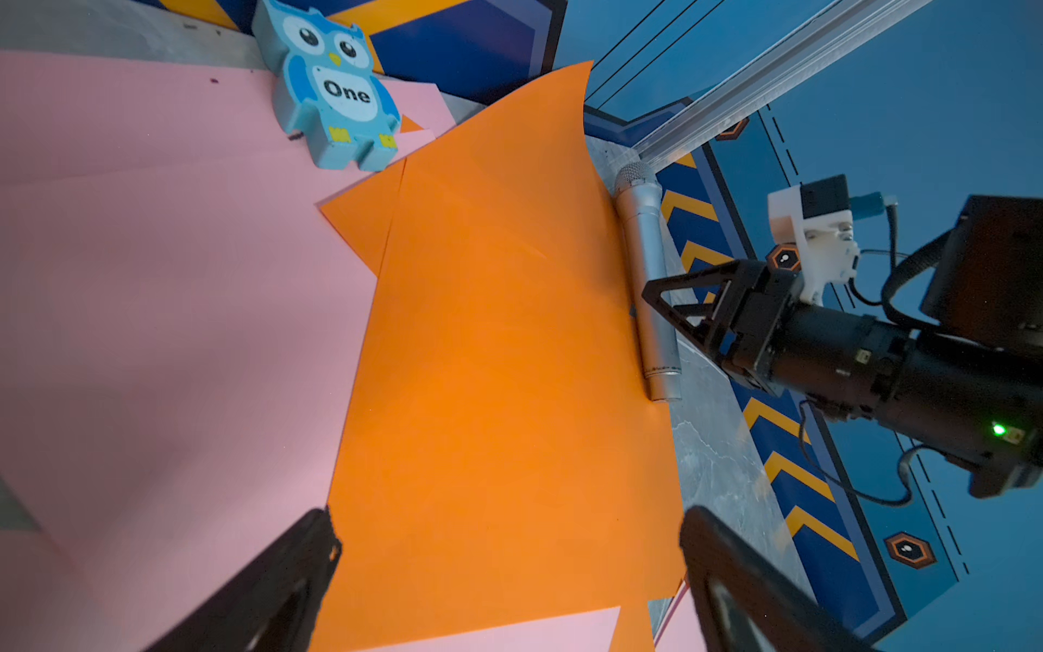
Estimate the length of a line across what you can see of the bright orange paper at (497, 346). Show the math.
Real size: about 30.9 cm
Opposite edges: (497, 102), (497, 625)
Size in pixels = 625 - 102 = 523 px
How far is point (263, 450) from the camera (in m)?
0.125
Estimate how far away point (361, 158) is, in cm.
18.2
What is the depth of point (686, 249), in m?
0.582
